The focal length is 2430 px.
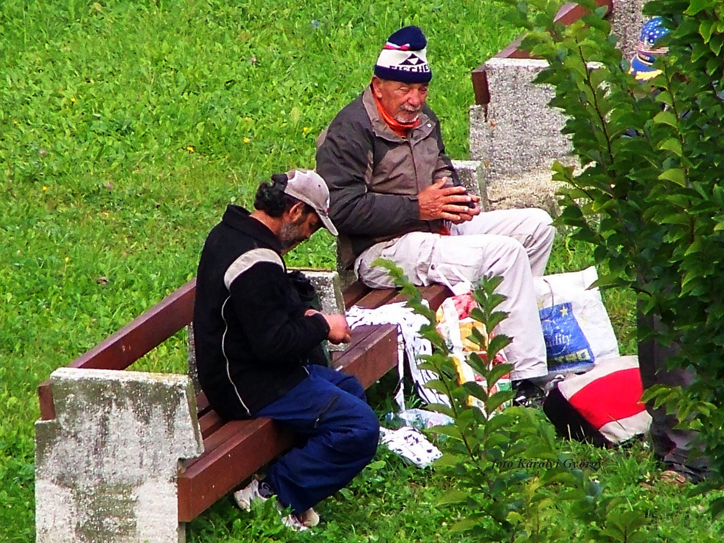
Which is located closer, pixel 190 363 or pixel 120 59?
pixel 190 363

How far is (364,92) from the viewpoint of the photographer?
11.4 meters

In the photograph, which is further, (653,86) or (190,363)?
(190,363)

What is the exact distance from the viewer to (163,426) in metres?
8.34

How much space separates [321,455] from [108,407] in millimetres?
884

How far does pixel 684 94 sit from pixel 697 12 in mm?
260

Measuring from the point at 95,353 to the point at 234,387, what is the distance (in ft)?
1.71

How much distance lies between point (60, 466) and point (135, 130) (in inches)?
353

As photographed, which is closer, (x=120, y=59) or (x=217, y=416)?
(x=217, y=416)

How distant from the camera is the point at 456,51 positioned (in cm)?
1959

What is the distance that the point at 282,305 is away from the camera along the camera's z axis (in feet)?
28.2

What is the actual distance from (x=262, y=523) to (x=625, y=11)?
9475mm

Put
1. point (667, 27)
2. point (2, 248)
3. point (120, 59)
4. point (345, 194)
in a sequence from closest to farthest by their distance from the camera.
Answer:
1. point (667, 27)
2. point (345, 194)
3. point (2, 248)
4. point (120, 59)

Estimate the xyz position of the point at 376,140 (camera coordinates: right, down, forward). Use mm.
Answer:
(64, -602, 11141)

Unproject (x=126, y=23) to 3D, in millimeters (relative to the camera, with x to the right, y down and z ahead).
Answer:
(-1965, -2069, 20234)

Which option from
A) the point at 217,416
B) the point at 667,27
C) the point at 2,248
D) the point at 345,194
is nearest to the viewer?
the point at 667,27

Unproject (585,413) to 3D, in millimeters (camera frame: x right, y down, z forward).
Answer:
(946, 602, 10289)

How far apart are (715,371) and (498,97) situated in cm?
1012

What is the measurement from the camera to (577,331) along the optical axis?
1146 cm

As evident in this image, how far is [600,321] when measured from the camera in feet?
37.7

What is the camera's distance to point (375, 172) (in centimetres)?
1125

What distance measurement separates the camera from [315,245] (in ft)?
48.5

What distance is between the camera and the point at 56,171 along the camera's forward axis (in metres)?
16.4
